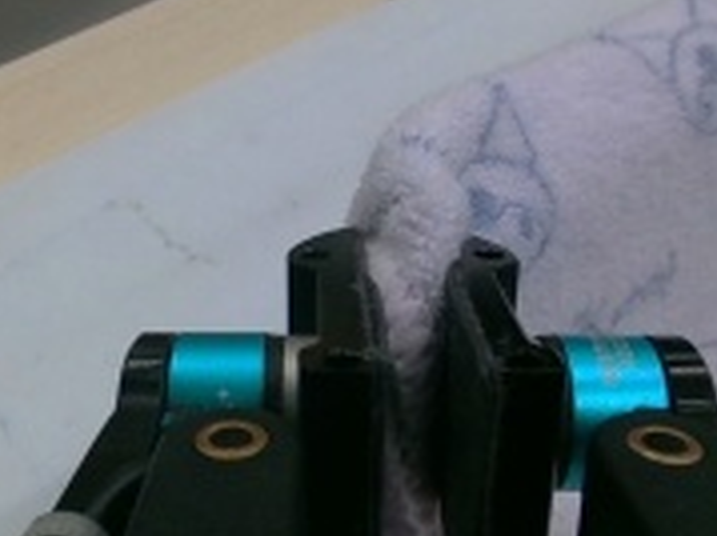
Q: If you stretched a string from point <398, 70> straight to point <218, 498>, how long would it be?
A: approx. 27.8cm
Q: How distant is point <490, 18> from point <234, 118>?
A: approx. 11.7cm
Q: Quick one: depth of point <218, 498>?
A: approx. 6.4cm
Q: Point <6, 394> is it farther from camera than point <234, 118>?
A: no
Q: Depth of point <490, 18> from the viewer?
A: approx. 35.1cm
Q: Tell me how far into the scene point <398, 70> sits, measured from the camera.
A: approx. 32.6cm
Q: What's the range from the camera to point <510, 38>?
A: approx. 34.4cm
